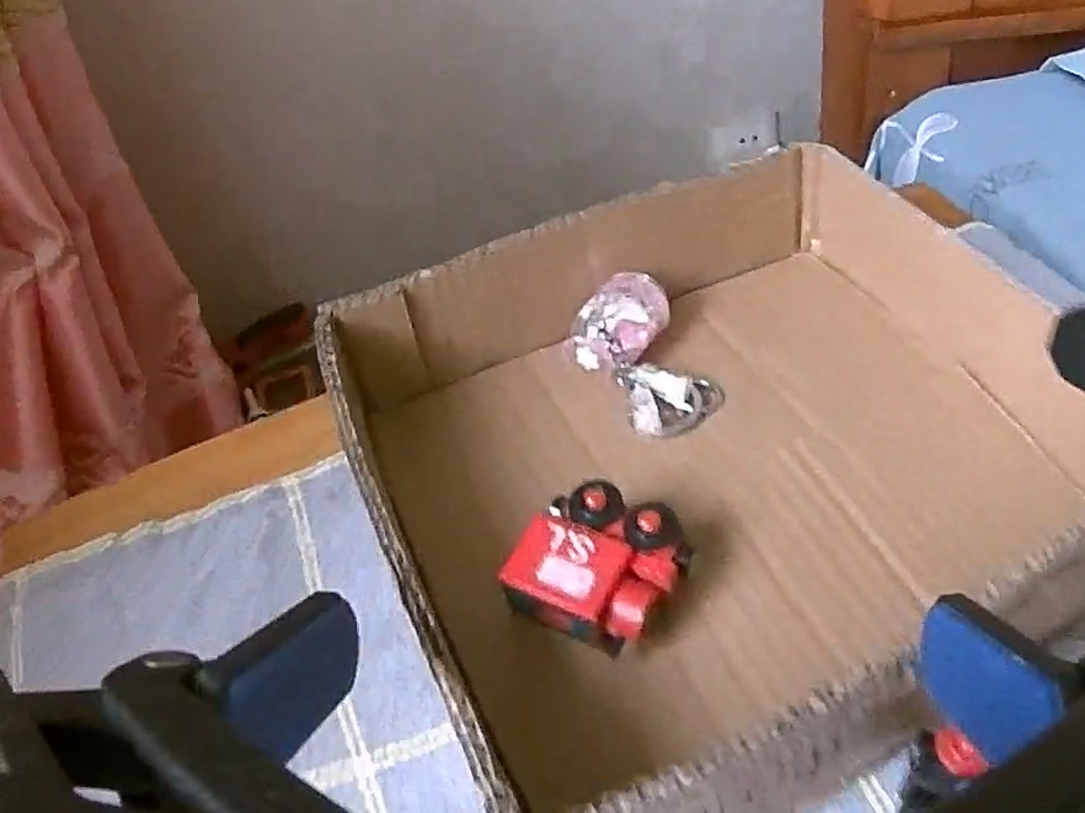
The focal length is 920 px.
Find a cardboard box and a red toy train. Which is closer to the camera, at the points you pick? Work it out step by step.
Cardboard box: at (893, 452), depth: about 35.8 cm
Red toy train: at (592, 562), depth: about 29.1 cm
Compare the depths: 29.1 < 35.8
Closer: red toy train
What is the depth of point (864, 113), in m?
0.866
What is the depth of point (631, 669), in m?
0.297
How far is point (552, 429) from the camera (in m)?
0.386
